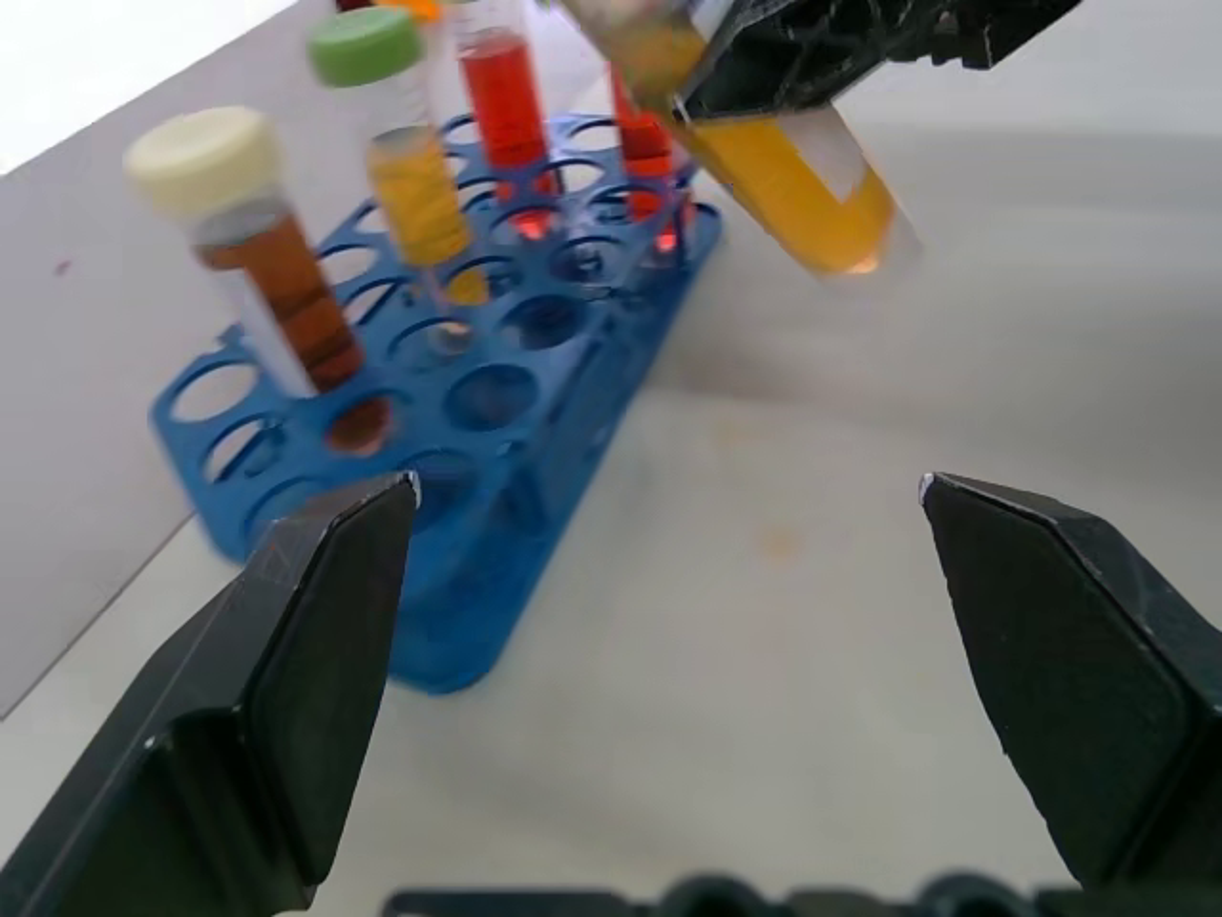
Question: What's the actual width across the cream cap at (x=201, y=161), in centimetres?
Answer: ~3.5 centimetres

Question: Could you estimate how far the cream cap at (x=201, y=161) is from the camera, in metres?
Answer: ~0.182 metres

